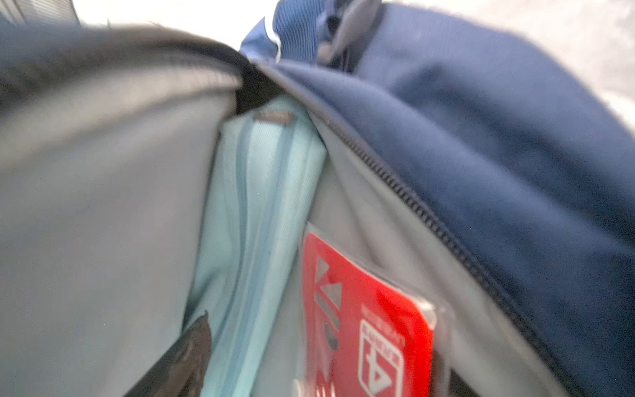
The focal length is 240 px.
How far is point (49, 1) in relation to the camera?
0.359 meters

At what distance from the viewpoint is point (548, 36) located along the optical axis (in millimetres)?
102

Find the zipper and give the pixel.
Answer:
(418,206)

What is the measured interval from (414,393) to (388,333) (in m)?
0.013

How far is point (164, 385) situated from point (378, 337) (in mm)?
57

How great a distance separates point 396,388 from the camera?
6.6cm

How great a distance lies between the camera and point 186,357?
7.0 centimetres

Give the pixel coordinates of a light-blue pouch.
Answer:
(258, 222)

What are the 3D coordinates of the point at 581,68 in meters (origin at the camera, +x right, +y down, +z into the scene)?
(0.093, -0.043, 0.092)

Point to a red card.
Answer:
(366, 326)

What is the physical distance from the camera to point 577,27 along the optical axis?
96mm

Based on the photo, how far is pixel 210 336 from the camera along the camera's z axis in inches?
3.34

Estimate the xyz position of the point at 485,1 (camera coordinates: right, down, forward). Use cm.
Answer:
(8.0, -8.9, 12.0)

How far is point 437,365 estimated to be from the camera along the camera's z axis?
63 millimetres

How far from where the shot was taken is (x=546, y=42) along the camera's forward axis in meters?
0.102
